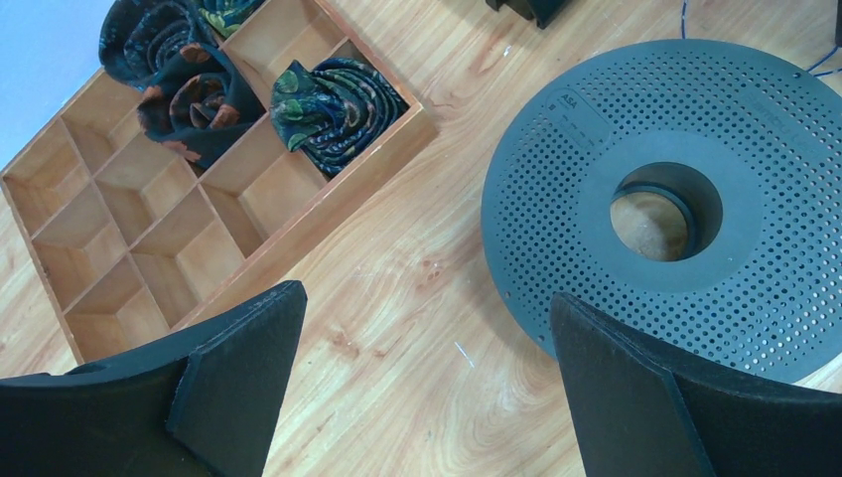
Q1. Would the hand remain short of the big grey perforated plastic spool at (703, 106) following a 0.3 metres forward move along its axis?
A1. No

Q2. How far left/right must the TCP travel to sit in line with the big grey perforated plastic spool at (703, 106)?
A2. Right by 0.148 metres

